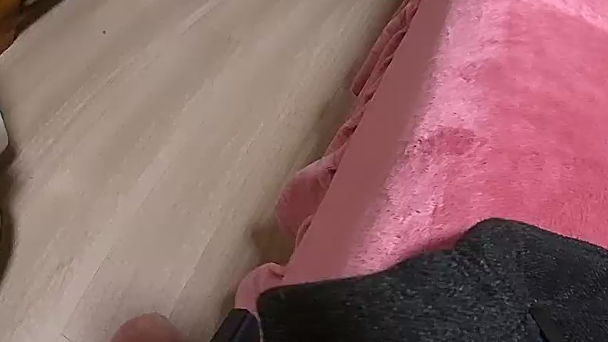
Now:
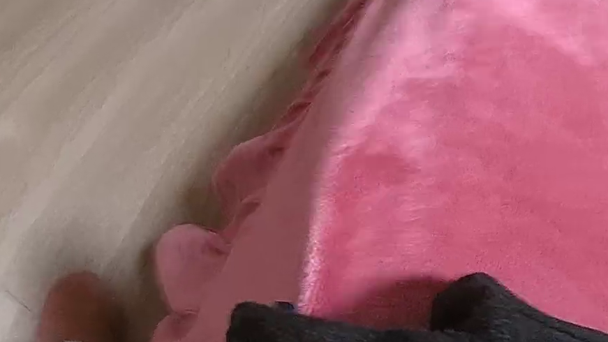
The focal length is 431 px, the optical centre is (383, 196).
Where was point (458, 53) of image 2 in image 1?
[498, 36]
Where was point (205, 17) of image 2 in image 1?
[249, 64]
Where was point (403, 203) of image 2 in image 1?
[464, 167]
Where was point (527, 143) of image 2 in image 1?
[576, 110]
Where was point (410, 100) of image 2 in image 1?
[459, 81]
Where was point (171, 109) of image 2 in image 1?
[226, 154]
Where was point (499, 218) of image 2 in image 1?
[560, 177]
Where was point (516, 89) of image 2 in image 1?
[558, 64]
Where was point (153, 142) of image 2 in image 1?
[211, 186]
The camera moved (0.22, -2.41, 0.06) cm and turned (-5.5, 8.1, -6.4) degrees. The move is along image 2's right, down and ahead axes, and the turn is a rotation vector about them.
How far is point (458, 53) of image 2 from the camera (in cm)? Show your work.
Match in image 1: (498, 36)
Lens distortion: too large to triangulate
Depth ≈ 19.8 cm
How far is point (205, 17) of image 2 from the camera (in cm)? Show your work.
Match in image 1: (249, 64)
Lens distortion: too large to triangulate
Depth ≈ 67.0 cm
